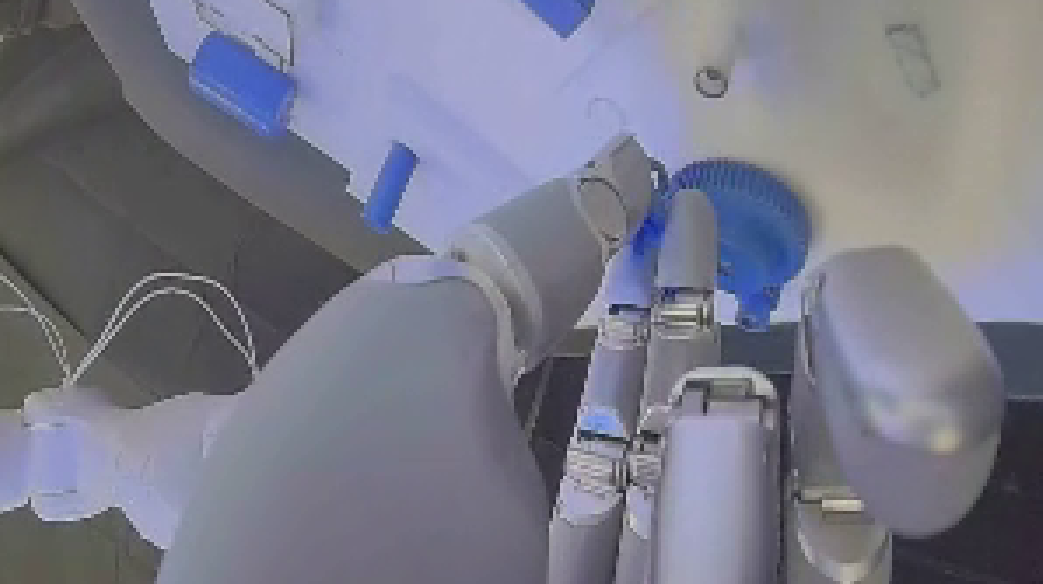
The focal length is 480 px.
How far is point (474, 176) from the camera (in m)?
0.23
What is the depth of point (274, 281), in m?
1.14
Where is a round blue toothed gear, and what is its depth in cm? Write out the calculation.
Position in the image: (764, 229)
Edge pixels: (721, 157), (782, 287)
Size in pixels = √((782 − 721)² + (287 − 157)²) = 144 px
Actual size ≈ 4.7 cm
Depth = focal length × actual size ÷ size in pixels = 480 × 4.7 ÷ 144 = 15.7 cm
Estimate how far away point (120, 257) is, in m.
0.98
